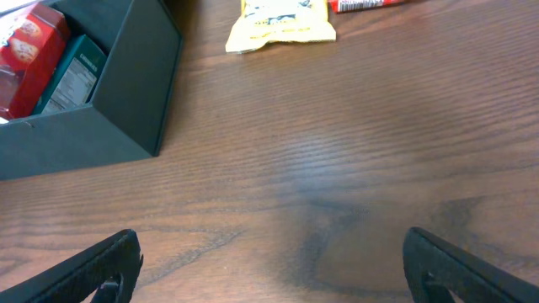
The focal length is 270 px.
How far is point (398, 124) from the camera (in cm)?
21.0
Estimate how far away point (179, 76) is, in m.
0.307
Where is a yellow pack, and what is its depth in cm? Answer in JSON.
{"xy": [275, 20], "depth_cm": 27.6}
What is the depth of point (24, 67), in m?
0.265
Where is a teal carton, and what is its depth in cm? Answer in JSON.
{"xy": [68, 91], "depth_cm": 29.7}
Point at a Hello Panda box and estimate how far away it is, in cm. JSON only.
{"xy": [34, 29], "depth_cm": 27.9}
